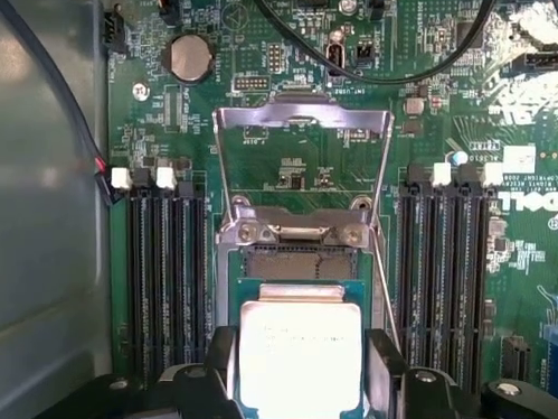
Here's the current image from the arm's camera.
Not the pixel distance, the real one: how far is the surface at (228, 348) from the surface at (359, 394)? In inches, please. Leave out the unit.
1.8

Give a pixel on the cpu, and its distance along the optical axis in inches. (Use not visible if it's out of view.)
(301, 364), 5.5 inches

